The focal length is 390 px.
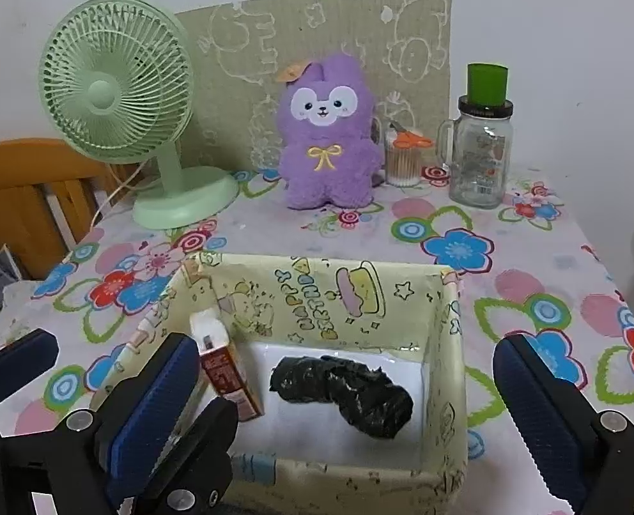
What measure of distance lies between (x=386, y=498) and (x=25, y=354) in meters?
0.168

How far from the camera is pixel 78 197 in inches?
28.09

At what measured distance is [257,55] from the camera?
0.549 meters

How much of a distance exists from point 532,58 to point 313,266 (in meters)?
0.503

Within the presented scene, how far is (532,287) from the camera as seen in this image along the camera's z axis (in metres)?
0.362

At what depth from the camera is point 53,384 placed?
31.3cm

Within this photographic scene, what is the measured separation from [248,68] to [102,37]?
265mm

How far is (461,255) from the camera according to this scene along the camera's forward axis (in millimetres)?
419

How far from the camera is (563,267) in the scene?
1.245ft

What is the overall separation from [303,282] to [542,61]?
522 mm

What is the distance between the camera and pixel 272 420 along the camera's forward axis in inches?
10.74

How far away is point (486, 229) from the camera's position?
454 mm

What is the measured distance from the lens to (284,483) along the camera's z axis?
15.9 centimetres

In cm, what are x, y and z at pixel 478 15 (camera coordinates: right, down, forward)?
(23.4, -35.5, 46.4)

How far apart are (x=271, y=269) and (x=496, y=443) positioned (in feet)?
0.682

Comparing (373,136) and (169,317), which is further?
(373,136)

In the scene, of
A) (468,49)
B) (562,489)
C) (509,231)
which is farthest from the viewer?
(468,49)

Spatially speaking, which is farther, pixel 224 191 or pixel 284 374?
pixel 224 191

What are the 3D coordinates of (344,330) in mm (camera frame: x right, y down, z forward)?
(20, 56, 297)

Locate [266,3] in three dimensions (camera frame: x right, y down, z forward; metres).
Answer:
(-0.083, -0.378, 0.499)

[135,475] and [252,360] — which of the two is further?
[252,360]

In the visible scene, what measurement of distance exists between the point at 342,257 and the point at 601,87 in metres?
0.524

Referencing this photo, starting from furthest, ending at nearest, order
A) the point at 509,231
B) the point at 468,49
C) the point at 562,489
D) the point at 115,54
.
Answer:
the point at 468,49 > the point at 509,231 > the point at 115,54 > the point at 562,489
